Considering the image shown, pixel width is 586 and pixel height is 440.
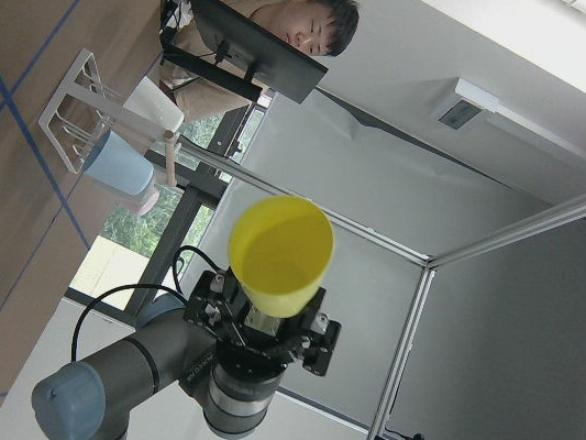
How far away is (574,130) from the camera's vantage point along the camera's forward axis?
2.648 metres

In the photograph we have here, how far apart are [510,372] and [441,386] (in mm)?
442

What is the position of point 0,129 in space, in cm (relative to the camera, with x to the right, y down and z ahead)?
(-35.6, -11.0, 61.7)

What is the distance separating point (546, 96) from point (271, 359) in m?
2.433

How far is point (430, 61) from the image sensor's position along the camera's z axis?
2.589 meters

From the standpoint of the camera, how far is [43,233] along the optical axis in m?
0.932

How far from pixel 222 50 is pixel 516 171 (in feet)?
7.852

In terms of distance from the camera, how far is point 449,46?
2.468 metres

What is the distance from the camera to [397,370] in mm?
1432

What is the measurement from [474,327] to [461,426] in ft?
1.815

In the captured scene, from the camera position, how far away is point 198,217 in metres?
2.898

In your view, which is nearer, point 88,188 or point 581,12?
point 88,188

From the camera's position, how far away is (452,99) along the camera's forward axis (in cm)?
266.2

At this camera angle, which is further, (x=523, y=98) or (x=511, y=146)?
(x=511, y=146)

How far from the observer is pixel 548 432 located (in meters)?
2.882

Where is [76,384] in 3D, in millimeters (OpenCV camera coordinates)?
(-233, 177, 538)

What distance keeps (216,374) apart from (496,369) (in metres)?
2.716

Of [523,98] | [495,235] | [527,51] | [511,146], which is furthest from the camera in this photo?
[511,146]

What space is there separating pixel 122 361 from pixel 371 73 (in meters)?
2.519

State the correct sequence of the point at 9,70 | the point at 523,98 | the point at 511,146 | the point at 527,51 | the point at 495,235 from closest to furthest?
the point at 9,70, the point at 495,235, the point at 527,51, the point at 523,98, the point at 511,146

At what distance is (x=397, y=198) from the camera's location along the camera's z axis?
3082 millimetres

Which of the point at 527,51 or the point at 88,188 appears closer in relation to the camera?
the point at 88,188

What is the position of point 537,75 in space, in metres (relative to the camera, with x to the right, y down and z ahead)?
(1.131, -0.670, 2.425)
